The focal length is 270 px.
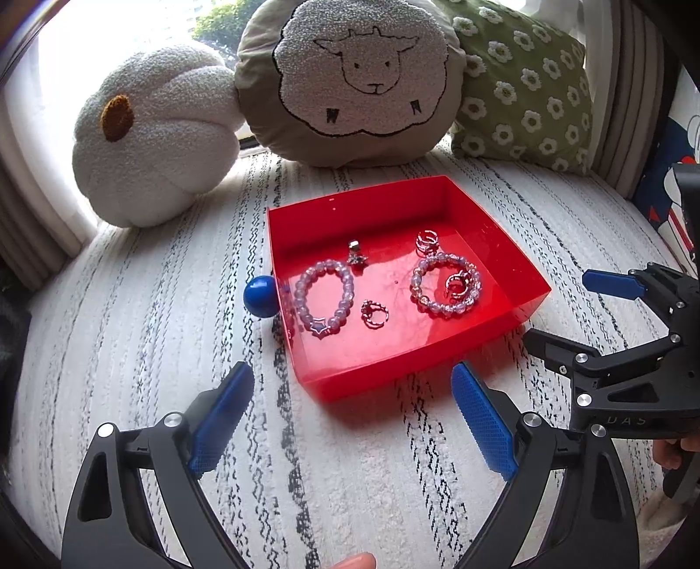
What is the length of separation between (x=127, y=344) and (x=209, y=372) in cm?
13.1

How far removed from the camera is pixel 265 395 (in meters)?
0.191

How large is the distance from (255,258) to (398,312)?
166mm

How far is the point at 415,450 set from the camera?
16.0 cm

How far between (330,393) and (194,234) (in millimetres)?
293

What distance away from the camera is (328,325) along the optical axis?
0.217m

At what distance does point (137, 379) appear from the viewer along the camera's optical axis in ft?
0.651

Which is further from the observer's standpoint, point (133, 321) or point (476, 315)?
point (133, 321)

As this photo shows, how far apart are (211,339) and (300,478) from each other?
14.7 cm

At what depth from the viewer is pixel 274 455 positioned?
16.2 cm

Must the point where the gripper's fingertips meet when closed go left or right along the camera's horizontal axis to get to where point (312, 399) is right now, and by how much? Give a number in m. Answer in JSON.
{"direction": "left", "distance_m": 0.027}

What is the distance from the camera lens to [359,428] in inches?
6.83

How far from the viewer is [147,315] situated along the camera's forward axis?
24.6 cm

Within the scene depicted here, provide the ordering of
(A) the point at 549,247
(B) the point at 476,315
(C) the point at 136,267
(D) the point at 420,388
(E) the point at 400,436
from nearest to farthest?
(E) the point at 400,436 → (D) the point at 420,388 → (B) the point at 476,315 → (A) the point at 549,247 → (C) the point at 136,267

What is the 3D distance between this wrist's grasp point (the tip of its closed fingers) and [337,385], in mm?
38

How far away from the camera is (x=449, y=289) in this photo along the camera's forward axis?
0.236 meters

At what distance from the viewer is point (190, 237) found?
323 millimetres

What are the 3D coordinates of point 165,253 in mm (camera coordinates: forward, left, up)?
(309, 255, 52)

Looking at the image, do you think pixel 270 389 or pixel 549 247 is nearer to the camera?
pixel 270 389

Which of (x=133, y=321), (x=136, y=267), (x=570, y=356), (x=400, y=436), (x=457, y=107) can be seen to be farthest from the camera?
(x=457, y=107)

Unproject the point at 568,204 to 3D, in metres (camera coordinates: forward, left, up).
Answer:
(0.330, -0.377, 0.149)

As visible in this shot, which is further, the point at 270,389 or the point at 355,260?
the point at 355,260

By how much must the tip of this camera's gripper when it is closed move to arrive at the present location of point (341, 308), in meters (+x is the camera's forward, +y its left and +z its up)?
(0.094, 0.006, 0.020)

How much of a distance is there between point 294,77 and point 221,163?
166 mm

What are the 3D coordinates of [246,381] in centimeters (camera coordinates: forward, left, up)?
(10.4, 4.3, -3.8)

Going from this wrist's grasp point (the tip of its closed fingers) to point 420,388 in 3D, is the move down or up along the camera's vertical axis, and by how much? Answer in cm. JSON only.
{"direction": "down", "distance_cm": 3.8}

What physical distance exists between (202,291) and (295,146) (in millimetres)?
244
